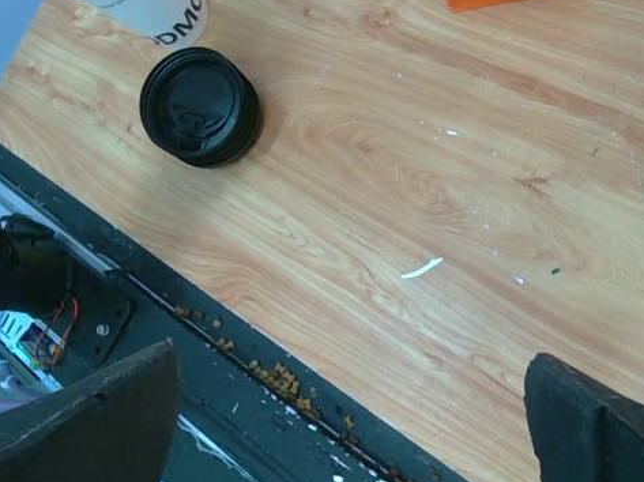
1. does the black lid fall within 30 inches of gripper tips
Yes.
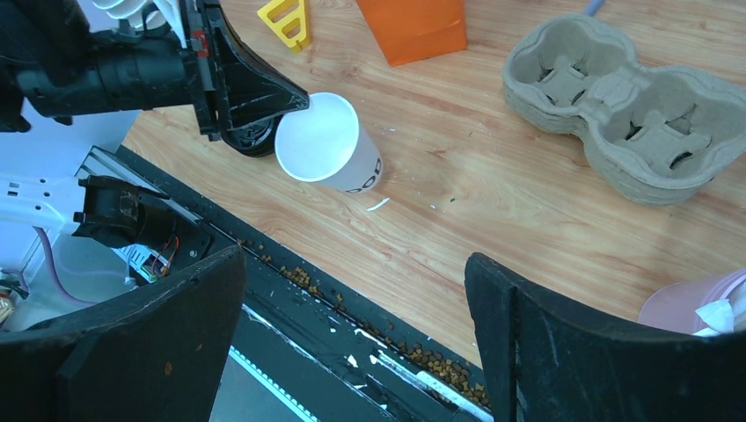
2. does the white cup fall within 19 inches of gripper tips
Yes.
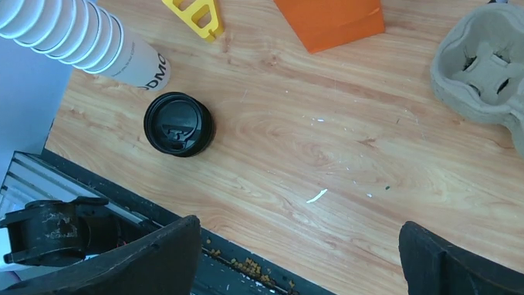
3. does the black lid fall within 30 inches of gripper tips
Yes.
